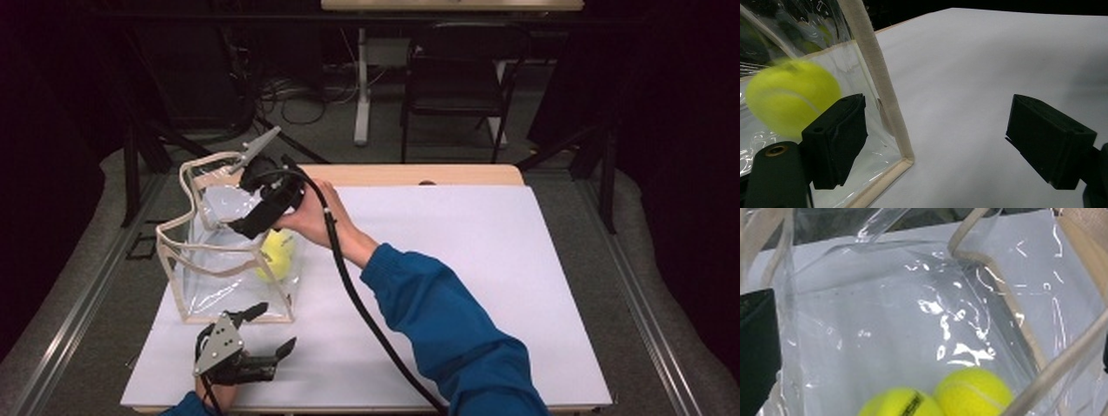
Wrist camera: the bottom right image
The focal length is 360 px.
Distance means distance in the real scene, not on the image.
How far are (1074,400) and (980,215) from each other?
0.622 ft

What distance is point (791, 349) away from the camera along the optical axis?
0.326 metres

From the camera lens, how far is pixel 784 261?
0.302 m

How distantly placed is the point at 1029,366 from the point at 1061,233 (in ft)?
0.605

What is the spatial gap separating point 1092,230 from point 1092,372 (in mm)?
141

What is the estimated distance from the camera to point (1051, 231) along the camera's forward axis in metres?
0.436

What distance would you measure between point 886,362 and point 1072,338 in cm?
18.9

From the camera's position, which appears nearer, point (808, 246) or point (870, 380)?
point (870, 380)

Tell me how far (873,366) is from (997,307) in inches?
5.55

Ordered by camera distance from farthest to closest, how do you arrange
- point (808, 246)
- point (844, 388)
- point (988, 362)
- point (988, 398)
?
point (808, 246), point (988, 362), point (844, 388), point (988, 398)

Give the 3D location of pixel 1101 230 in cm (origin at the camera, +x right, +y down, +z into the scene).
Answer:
(14.2, -6.6, 28.3)

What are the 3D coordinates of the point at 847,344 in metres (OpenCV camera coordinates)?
(-0.072, 0.030, 0.336)

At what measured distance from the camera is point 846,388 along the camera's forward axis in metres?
0.317

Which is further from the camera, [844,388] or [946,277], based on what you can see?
[946,277]

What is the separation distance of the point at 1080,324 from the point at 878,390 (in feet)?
0.714

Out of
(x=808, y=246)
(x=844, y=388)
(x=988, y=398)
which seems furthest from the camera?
(x=808, y=246)

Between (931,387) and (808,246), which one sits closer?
(931,387)

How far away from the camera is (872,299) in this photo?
1.187ft

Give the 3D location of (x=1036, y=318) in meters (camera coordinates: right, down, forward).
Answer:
(0.116, 0.006, 0.375)

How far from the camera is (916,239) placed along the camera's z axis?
0.392m

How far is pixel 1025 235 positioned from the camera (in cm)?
42.8

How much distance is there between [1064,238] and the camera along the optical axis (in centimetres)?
43.4

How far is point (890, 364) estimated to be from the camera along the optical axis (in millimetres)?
333
